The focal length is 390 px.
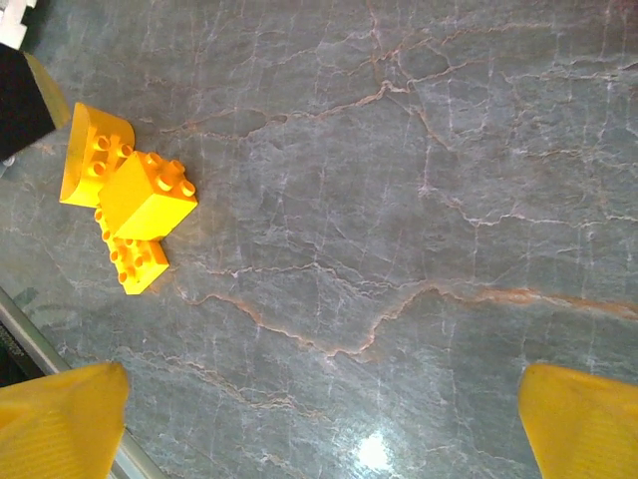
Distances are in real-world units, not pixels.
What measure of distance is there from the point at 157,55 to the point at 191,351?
0.20m

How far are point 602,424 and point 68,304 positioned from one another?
31.4 cm

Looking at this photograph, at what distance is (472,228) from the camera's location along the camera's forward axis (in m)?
0.16

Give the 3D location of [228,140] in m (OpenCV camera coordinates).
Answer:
(-0.054, -0.055, 0.223)

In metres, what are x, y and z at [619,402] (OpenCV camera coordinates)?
(0.054, 0.030, 0.071)

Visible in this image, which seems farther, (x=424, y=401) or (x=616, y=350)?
(x=424, y=401)

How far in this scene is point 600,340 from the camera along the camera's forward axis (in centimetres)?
13.6

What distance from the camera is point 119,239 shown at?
24.2 centimetres

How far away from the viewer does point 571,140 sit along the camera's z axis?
14.6 centimetres

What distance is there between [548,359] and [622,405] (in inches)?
3.12

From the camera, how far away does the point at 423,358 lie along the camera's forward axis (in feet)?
0.53

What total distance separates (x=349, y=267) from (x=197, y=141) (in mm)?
125

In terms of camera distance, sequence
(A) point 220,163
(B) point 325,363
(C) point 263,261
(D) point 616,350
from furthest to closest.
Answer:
1. (A) point 220,163
2. (C) point 263,261
3. (B) point 325,363
4. (D) point 616,350

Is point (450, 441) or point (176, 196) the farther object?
point (176, 196)

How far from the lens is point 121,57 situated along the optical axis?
0.28 m

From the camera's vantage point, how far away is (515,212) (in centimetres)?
15.2

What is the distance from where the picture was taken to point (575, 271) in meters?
0.14
